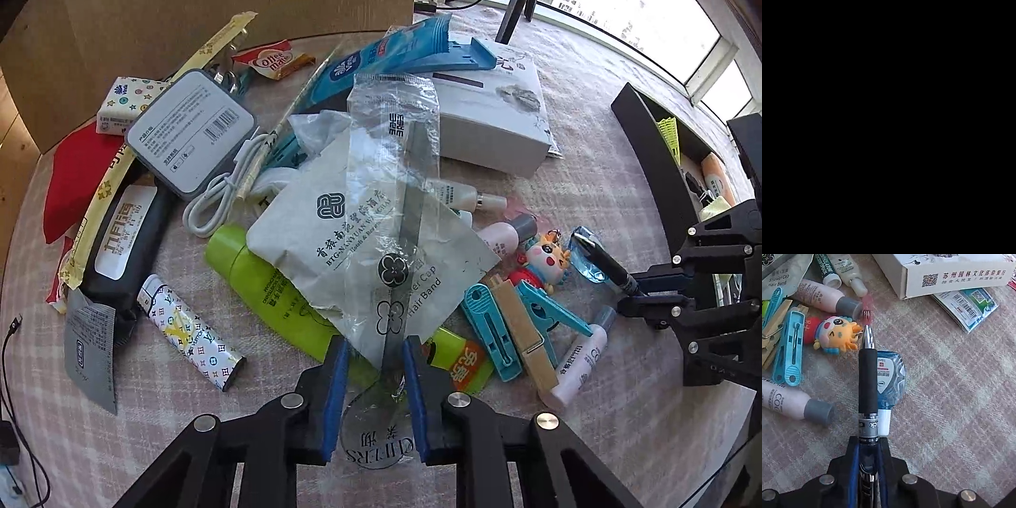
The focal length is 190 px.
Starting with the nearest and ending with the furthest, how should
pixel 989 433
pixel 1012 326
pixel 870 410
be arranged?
1. pixel 870 410
2. pixel 989 433
3. pixel 1012 326

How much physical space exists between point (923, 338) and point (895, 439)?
0.257 feet

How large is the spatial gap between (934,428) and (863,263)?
16.2 centimetres

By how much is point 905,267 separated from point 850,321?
5.5cm

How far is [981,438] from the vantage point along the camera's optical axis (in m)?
0.131

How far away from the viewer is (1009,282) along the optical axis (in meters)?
0.170

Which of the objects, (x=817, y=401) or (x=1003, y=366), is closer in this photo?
(x=817, y=401)

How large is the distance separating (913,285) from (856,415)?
0.101 m

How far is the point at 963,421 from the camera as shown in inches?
5.23

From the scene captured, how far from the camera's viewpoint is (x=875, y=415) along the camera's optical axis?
0.364 feet

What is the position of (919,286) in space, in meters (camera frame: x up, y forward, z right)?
(0.070, 0.130, 0.024)

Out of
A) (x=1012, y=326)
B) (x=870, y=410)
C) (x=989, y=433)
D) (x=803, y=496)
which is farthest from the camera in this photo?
(x=1012, y=326)

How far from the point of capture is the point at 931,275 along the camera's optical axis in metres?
0.121

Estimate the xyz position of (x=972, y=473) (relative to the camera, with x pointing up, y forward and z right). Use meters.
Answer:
(-0.068, 0.124, 0.065)

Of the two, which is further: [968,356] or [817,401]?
[968,356]

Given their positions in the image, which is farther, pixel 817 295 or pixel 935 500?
pixel 817 295

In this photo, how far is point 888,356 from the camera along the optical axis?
123mm

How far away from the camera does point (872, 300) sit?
6.00 inches

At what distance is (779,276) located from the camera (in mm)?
134

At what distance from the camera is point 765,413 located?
12.6 centimetres

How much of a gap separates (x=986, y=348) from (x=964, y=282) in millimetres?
58

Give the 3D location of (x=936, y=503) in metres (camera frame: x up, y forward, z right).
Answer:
(-0.046, 0.061, 0.019)

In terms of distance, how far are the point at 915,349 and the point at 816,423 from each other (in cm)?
9.1
